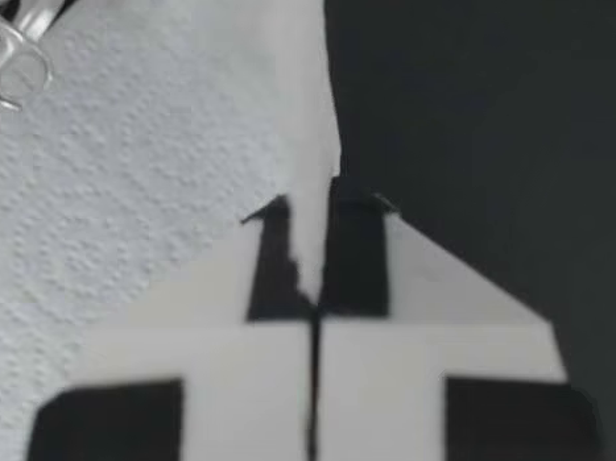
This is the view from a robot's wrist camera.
Give me the range from the camera to pixel (227, 202). Report lengths in mm. Return JSON.
Answer: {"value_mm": 202}
Give me the range from the camera to pixel (5, 343). Report lengths in mm. Return JSON.
Answer: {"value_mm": 197}
Give me the range from the camera to pixel (100, 115). Report lengths in mm. Return JSON.
Answer: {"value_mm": 203}
Give me the range from the camera to pixel (70, 212). Report lengths in mm. Return JSON.
Answer: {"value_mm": 200}
Give me the range from the camera to pixel (158, 58). Report lengths in mm. Return JSON.
Answer: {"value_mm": 204}
Give me the range from the camera to pixel (464, 190). Report lengths in mm. Return JSON.
Answer: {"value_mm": 210}
